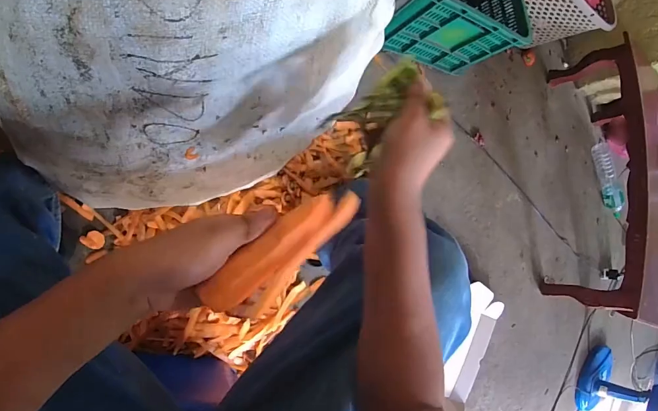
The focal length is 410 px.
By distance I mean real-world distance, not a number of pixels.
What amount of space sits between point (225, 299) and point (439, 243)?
0.921 feet

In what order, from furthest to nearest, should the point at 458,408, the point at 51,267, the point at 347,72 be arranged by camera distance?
the point at 458,408, the point at 347,72, the point at 51,267

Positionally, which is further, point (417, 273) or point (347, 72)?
point (347, 72)

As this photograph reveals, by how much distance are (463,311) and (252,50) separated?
13.64 inches

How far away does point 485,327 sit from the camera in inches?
43.57

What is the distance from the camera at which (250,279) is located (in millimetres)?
266

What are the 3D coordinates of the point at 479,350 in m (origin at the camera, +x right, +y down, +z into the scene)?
(0.474, 0.404, 1.104)

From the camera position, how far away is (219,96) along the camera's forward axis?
34.4cm

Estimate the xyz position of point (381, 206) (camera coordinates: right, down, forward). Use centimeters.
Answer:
(4.5, 0.1, 34.8)

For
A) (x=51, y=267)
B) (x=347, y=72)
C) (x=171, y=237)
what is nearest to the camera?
(x=171, y=237)

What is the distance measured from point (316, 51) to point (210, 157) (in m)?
0.168

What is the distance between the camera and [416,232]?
0.347 meters

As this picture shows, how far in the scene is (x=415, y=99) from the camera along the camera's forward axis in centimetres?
34.9

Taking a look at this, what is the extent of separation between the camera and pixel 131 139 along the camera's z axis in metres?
0.352

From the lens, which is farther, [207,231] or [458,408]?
[458,408]

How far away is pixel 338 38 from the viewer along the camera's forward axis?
381 millimetres

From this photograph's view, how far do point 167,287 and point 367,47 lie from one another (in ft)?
1.116

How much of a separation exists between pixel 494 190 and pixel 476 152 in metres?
0.124

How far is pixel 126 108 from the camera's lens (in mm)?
315

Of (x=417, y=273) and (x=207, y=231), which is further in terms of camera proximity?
(x=417, y=273)

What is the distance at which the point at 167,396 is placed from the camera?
37.8 cm

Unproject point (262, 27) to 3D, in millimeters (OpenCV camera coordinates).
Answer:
(-46, -144, 304)

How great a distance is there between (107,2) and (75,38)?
4.0 cm
